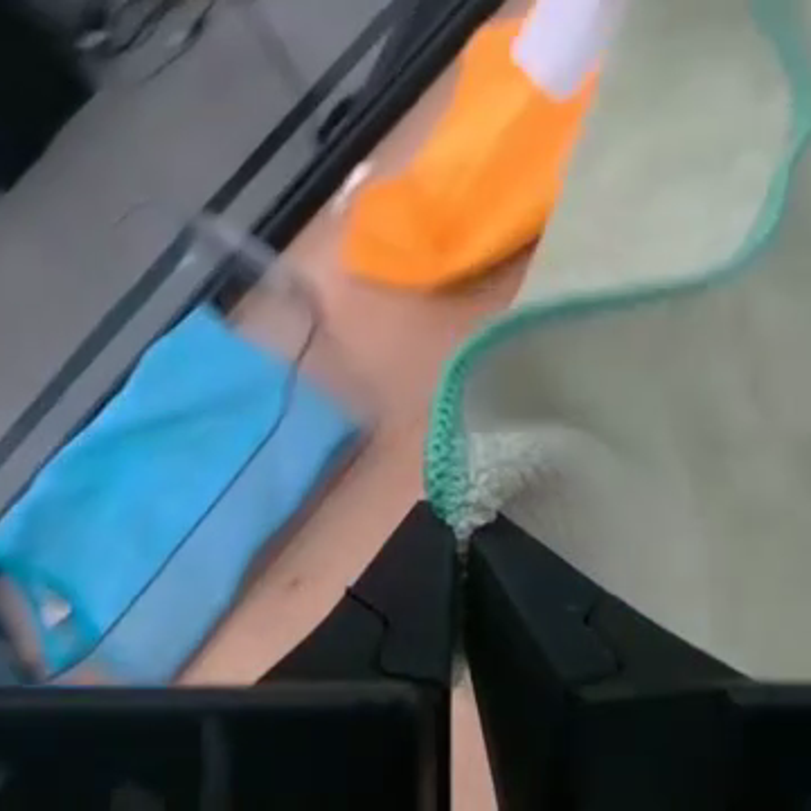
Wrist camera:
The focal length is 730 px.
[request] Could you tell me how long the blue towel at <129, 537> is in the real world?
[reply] 21.2 centimetres
